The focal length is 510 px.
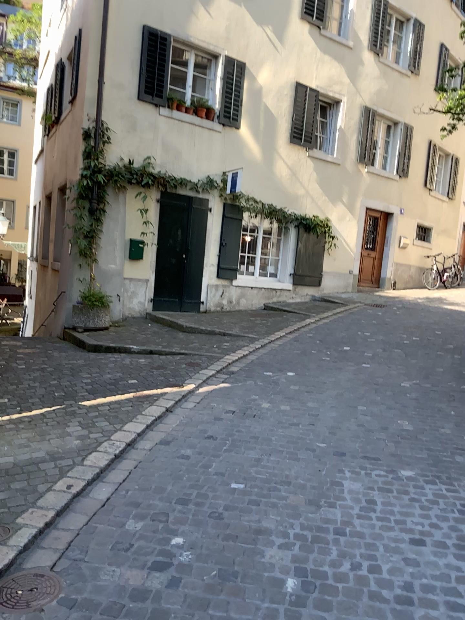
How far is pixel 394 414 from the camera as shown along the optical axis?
15.9 ft

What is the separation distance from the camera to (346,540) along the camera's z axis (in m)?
2.70

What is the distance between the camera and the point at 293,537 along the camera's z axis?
270 cm

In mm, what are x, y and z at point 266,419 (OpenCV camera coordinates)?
(293, 987, 4555)

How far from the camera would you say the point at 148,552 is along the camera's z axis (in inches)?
99.1

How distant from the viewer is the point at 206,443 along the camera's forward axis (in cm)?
394

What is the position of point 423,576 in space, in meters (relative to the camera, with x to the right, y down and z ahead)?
(0.90, 1.27, 2.42)

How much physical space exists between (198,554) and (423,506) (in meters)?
1.46

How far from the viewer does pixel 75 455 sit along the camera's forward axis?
3525 mm

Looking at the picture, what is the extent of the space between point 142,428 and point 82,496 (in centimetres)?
115

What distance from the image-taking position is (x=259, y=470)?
3.51 meters

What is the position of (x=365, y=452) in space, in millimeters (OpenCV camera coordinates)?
(1006, 1101, 3889)

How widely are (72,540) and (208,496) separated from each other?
33.2 inches

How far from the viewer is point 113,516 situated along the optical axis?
2828mm

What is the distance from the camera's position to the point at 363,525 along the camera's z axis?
2.85 metres
